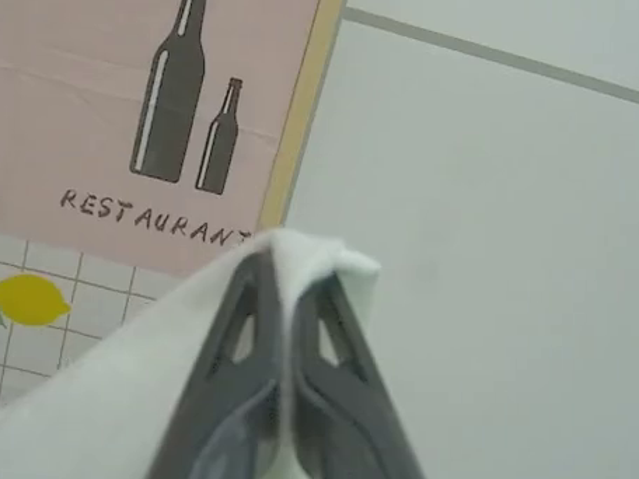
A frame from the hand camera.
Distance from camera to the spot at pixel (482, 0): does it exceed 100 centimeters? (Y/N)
N.
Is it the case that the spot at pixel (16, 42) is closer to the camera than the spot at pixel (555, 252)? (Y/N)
Y.
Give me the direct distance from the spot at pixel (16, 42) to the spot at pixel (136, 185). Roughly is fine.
16 centimeters.
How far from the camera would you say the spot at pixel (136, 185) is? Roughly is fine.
61 centimeters.
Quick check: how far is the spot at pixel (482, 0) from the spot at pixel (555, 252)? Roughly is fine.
30 centimeters.
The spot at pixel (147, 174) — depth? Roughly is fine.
61 centimeters.
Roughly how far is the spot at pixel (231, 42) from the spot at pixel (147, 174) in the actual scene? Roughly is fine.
14 centimeters.
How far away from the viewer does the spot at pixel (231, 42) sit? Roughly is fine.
59 centimeters.
